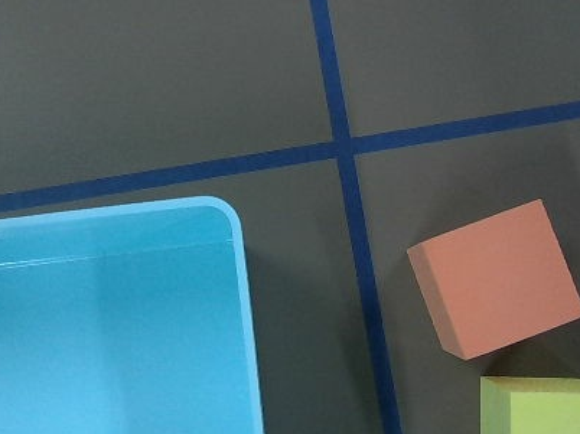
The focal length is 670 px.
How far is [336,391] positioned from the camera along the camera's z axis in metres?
0.372

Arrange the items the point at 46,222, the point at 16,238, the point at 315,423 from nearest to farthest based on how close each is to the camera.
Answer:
the point at 46,222 → the point at 16,238 → the point at 315,423

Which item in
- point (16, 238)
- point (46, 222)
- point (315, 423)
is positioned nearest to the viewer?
point (46, 222)

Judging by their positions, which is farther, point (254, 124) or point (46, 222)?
point (254, 124)

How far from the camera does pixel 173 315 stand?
37.8cm

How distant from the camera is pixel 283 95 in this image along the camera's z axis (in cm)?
39.1

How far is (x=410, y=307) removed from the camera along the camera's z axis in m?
0.375

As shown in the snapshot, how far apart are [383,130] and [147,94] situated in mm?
138

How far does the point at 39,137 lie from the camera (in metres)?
0.393

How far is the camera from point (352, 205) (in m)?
0.383

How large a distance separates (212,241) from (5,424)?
15.3 cm

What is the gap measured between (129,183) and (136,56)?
75 mm

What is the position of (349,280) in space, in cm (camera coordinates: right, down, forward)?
(3.4, 3.6, 37.8)

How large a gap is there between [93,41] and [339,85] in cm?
14.6

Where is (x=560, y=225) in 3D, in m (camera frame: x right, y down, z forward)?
(0.155, 0.005, 0.377)

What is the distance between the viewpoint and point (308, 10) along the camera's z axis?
1.298 ft

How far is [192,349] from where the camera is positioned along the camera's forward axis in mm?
376

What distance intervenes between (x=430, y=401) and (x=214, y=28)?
0.248 meters

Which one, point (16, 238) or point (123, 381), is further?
point (123, 381)

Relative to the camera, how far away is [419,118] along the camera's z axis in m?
0.387

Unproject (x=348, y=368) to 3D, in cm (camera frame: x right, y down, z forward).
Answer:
(3.3, 8.5, 37.3)

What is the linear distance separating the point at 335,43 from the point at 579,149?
15.4 cm

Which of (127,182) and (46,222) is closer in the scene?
(46,222)
